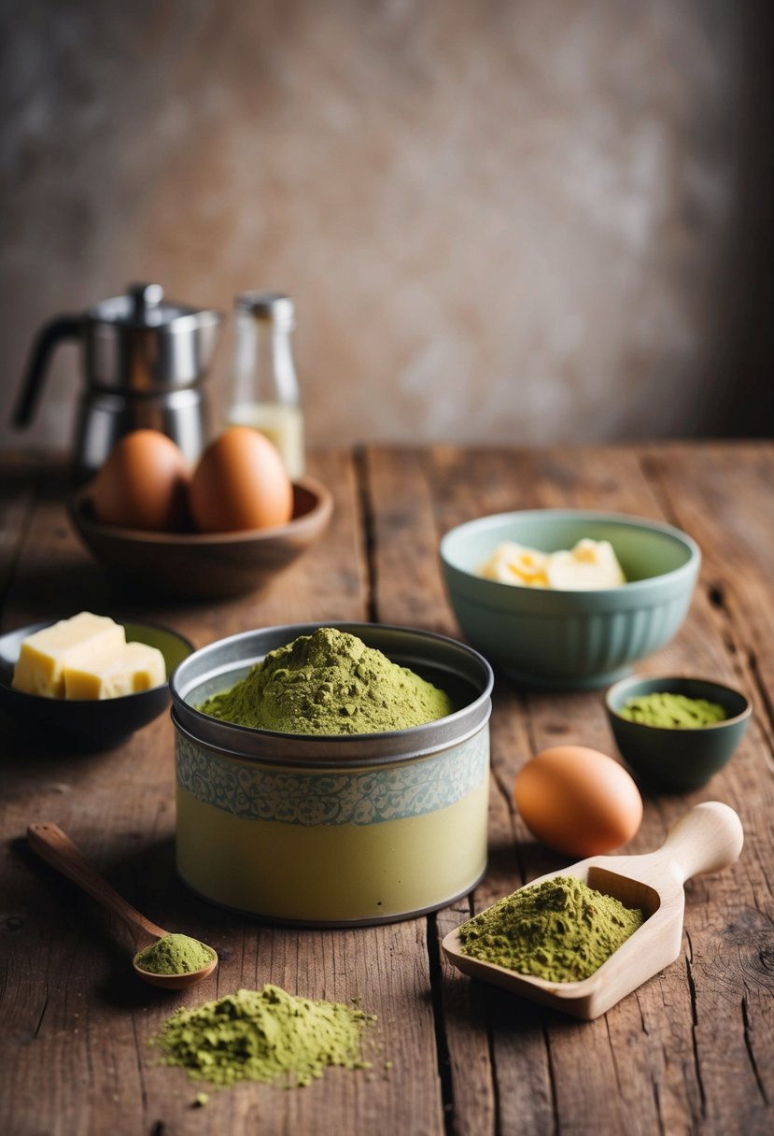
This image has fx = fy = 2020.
The estimated depth of the wooden bowl near (204,550) from the camera is 45.3 in.
The wooden scoop near (632,889) and the stainless steel moka pot near (132,373) sit about 24.2 in from each other.
The vintage baking tin near (333,793) lies at roughly 33.2 in from the camera.
The teal ceramic bowl near (569,616) sits 41.5 in from the camera.
Taking the wooden scoop near (632,889) as the reference, the stainless steel moka pot near (132,373) is farther away by 19.0 in.
Relative to the camera, the surface at (34,682) sits at a depth of 39.2 in.
